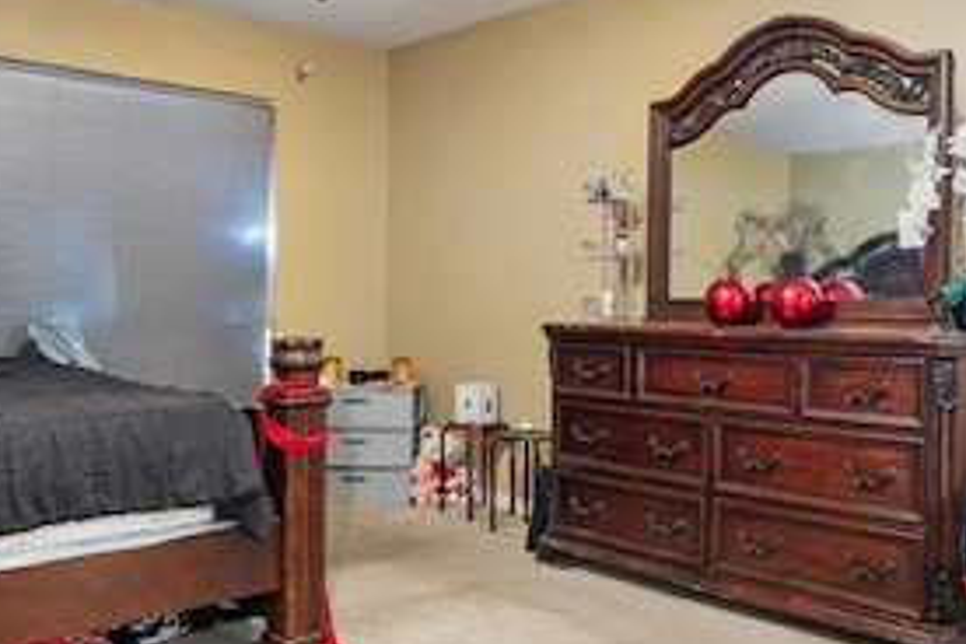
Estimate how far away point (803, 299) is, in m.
3.53
